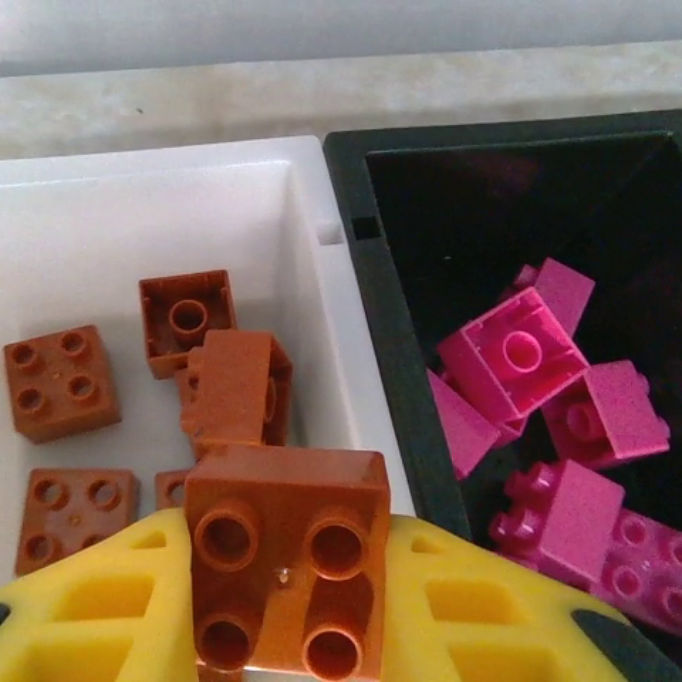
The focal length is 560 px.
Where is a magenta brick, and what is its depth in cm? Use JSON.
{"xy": [603, 422], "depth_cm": 18.1}
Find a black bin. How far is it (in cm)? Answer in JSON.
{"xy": [625, 198], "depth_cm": 19.2}
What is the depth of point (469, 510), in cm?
19.4
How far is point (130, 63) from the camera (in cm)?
28.3
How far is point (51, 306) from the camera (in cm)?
19.3
